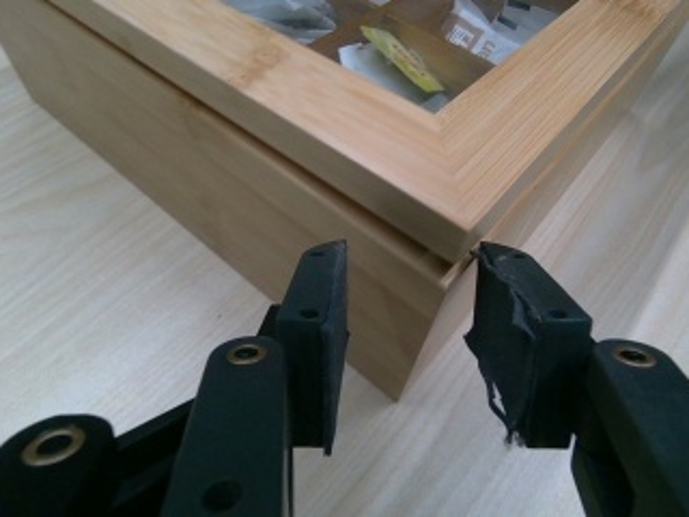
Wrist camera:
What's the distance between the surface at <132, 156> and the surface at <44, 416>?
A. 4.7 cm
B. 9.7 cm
B
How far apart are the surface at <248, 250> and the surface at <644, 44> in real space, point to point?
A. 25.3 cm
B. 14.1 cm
B
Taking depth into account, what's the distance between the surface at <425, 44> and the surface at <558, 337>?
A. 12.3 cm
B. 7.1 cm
A
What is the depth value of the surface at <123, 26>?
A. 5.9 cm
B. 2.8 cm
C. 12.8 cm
C
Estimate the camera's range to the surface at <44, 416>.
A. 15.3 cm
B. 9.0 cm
A
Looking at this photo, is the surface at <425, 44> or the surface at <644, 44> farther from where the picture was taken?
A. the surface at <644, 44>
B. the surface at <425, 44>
B
